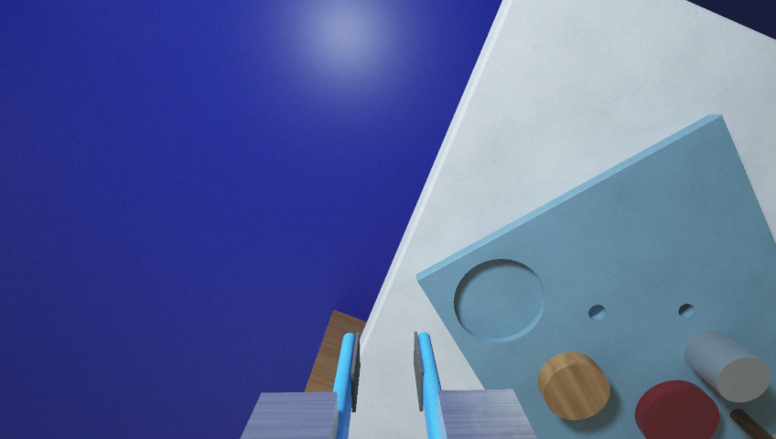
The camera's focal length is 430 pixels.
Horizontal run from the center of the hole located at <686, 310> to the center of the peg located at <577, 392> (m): 0.08
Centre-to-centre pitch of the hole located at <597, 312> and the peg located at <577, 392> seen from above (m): 0.05
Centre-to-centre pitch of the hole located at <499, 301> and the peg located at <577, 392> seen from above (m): 0.07
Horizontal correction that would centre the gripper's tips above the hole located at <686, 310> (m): 0.18
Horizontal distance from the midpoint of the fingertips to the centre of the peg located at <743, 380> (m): 0.21
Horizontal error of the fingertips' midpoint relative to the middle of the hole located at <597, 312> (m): 0.13
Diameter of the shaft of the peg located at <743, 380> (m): 0.03
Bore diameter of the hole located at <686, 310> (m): 0.01
